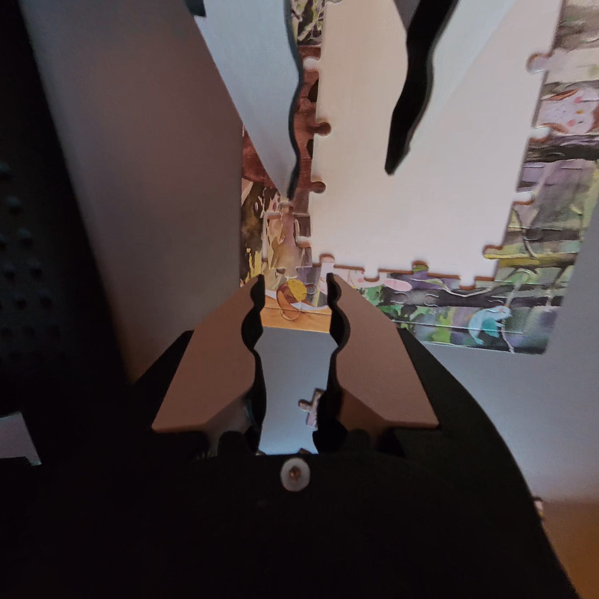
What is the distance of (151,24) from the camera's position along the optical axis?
157mm

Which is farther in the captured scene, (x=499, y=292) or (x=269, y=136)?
(x=499, y=292)

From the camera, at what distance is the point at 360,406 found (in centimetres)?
6.7

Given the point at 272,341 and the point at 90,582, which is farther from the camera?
the point at 272,341

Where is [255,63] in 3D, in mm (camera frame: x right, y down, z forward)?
(-12, -63, 67)

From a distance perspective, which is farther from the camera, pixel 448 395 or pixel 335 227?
pixel 335 227

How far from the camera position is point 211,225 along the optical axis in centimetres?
18.1

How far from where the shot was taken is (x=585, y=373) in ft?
0.56

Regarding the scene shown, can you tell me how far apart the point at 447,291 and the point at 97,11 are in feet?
0.95

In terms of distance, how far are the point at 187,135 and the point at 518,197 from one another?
0.22 metres

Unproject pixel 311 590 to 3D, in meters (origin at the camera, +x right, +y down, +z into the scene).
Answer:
(0.002, 0.043, 0.037)

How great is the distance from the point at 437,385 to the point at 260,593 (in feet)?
0.20

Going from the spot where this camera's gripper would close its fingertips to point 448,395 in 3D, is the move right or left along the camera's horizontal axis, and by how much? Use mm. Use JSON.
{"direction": "right", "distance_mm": 43}

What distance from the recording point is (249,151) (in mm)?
167

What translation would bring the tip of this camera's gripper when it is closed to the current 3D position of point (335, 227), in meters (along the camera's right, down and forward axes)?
(0.026, -0.036, 0.018)

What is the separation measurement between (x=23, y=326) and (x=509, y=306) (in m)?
0.36

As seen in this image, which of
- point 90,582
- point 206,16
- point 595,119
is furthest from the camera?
point 595,119

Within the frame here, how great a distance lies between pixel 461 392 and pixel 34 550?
0.35m

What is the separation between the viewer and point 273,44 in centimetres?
6.4

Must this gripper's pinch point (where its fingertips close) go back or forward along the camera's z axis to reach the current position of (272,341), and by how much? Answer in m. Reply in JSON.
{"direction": "forward", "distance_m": 0.042}

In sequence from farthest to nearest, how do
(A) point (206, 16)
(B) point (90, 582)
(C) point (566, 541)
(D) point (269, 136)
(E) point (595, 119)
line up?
(C) point (566, 541) > (E) point (595, 119) > (D) point (269, 136) > (A) point (206, 16) > (B) point (90, 582)

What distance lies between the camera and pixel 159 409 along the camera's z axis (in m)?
0.07

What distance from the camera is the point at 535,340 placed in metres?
0.17

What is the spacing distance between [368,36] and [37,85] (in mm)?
221

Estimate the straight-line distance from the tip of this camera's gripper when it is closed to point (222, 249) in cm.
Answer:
6.7

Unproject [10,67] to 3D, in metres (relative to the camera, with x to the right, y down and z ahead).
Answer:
(-0.187, -0.150, 0.163)

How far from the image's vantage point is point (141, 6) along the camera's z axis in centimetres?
15.5
